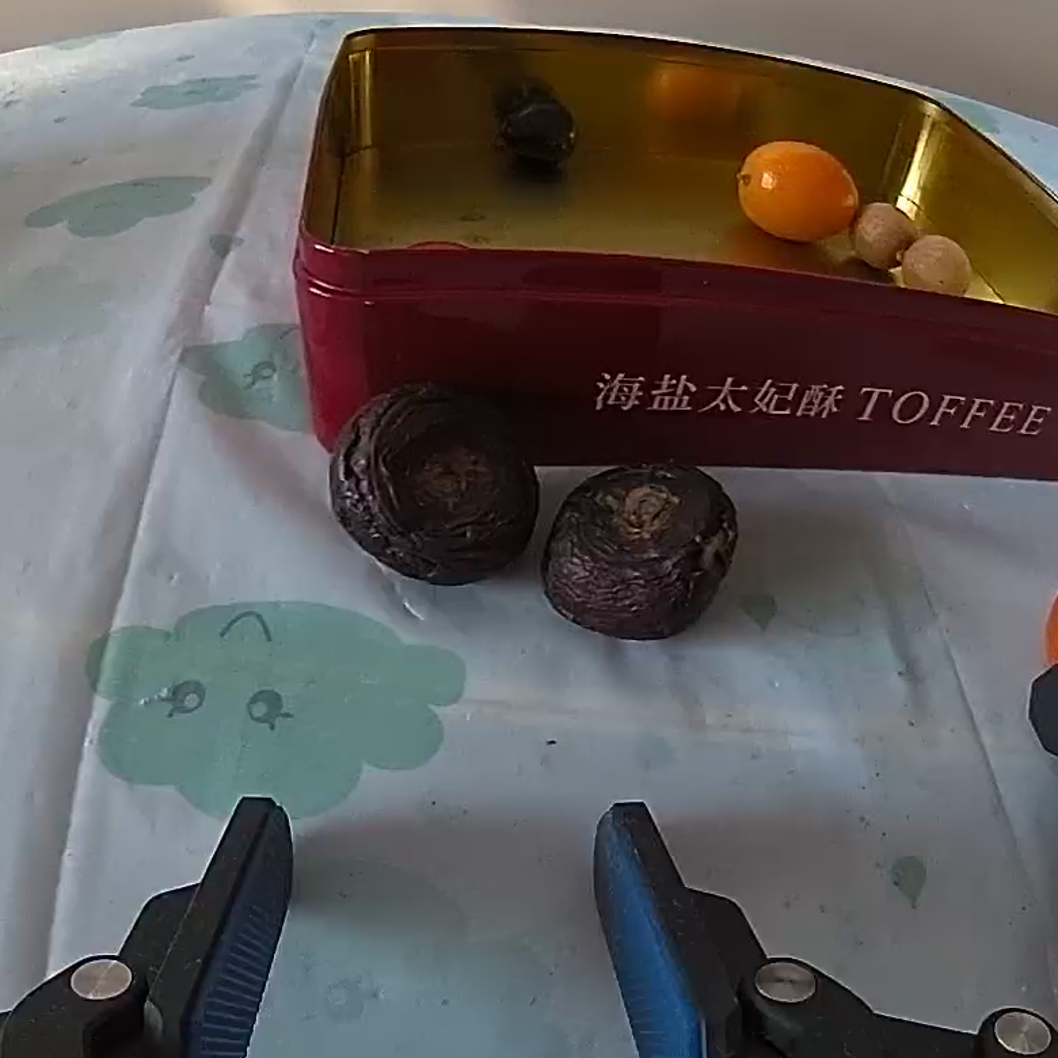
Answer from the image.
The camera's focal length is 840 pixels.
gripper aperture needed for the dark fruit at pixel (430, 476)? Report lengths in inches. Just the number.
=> 1.5
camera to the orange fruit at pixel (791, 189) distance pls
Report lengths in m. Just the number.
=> 0.234
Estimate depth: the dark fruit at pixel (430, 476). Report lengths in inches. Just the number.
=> 5.8
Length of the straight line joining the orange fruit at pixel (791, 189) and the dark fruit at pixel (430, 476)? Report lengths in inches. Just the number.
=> 7.3
